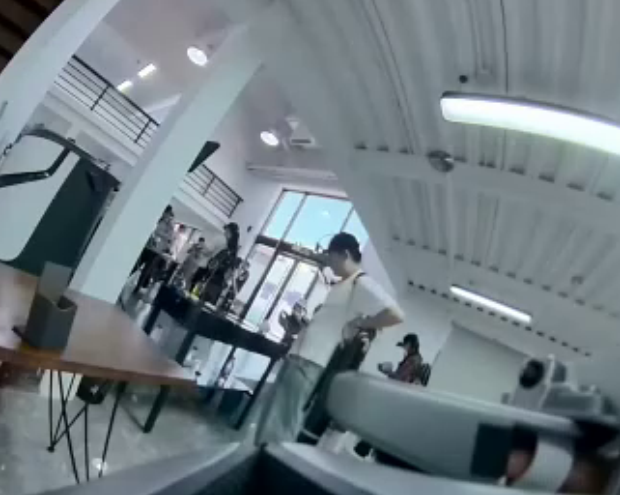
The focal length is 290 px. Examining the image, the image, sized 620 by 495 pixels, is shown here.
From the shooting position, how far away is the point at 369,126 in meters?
2.682

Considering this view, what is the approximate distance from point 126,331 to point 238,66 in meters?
1.647

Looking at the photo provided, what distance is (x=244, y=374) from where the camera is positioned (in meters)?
2.161

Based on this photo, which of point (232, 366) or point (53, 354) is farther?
point (232, 366)

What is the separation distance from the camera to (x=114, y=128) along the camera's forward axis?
213.55 inches

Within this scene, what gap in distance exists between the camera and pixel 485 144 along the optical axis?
2179 mm

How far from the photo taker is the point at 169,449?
126.5 cm

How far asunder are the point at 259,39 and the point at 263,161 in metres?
6.660

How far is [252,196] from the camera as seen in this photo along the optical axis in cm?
851.2

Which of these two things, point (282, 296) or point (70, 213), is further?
point (282, 296)

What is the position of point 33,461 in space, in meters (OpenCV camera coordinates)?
(-1.075, 0.825, 0.630)

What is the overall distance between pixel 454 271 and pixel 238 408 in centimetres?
358.1

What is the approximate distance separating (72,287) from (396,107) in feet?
8.565

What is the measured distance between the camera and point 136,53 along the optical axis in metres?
5.325

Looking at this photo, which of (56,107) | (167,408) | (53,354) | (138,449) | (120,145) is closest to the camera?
(53,354)

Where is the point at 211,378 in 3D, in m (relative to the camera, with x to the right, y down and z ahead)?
(-0.684, 0.925, 1.842)

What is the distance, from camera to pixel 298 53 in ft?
6.730

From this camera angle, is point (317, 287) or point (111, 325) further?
point (317, 287)

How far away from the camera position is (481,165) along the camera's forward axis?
2.383 m

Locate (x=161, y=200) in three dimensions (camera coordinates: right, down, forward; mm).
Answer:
(-781, -277, 1438)

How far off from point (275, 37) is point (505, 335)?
5.374m

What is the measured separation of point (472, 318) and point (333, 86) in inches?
177.18

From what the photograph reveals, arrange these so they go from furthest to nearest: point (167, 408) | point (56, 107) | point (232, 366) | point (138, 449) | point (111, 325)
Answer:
point (56, 107)
point (232, 366)
point (167, 408)
point (138, 449)
point (111, 325)
